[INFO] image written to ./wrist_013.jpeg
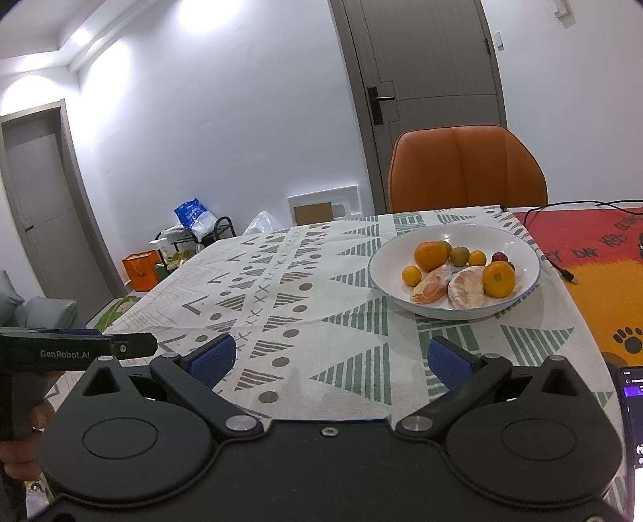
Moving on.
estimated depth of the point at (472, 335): 26.5 cm
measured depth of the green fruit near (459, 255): 36.0 cm
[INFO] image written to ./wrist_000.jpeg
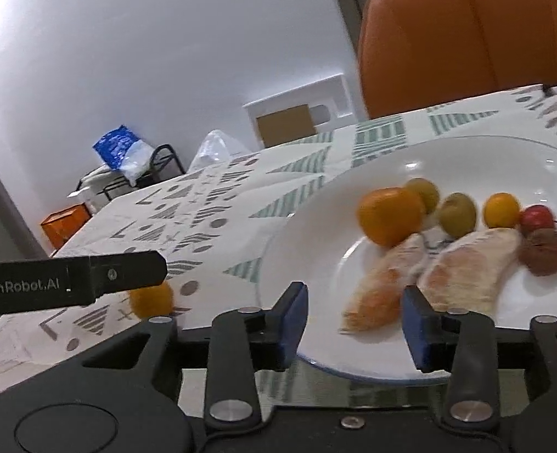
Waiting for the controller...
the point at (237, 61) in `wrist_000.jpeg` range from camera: 168.8 cm
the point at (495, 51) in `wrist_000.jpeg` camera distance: 60.2 cm
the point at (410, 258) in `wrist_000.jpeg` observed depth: 21.9 cm
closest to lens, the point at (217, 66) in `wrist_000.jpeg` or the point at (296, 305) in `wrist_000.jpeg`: the point at (296, 305) in `wrist_000.jpeg`
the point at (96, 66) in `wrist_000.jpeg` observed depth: 187.3 cm
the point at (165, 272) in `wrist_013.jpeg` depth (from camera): 212.5 cm
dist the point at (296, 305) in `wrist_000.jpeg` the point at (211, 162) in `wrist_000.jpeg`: 168.9 cm
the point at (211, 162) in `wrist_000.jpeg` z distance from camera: 175.4 cm
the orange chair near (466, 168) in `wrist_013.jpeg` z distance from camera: 78.0 cm
